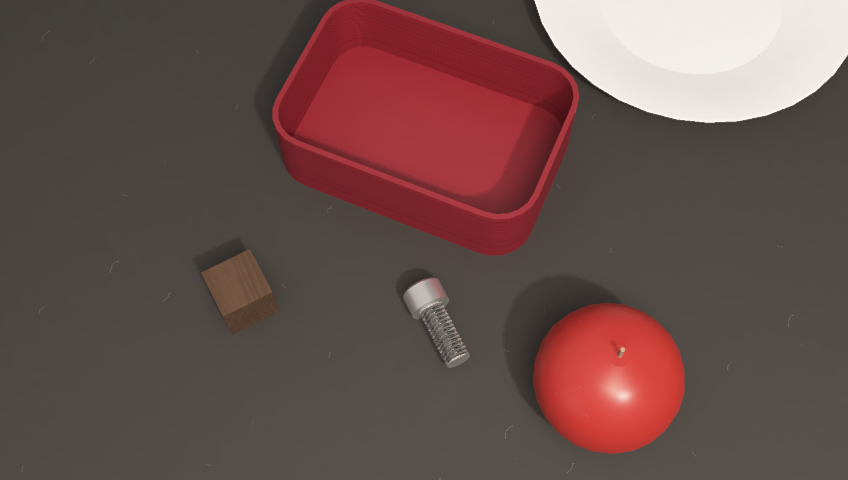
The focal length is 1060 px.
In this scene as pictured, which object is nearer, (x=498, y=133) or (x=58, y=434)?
(x=58, y=434)

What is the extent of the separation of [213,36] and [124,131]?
3.68 inches

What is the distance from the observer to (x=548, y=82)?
26.95 inches

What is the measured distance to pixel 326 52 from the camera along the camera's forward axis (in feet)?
2.320

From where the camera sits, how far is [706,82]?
0.717 m

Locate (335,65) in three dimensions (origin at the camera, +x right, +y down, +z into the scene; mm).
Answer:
(-61, -120, 729)

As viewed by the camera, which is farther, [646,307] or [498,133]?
[498,133]

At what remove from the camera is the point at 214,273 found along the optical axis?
0.633m

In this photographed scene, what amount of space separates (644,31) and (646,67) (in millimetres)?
31

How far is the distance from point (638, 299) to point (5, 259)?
400mm

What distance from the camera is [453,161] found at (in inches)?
27.45

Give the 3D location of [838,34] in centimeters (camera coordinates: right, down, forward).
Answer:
(28.2, -14.0, 72.1)

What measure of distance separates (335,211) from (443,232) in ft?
0.240

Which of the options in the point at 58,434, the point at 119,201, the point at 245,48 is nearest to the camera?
the point at 58,434

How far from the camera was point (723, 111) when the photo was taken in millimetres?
695

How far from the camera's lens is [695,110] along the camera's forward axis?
0.696 metres

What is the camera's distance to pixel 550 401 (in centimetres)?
57.7
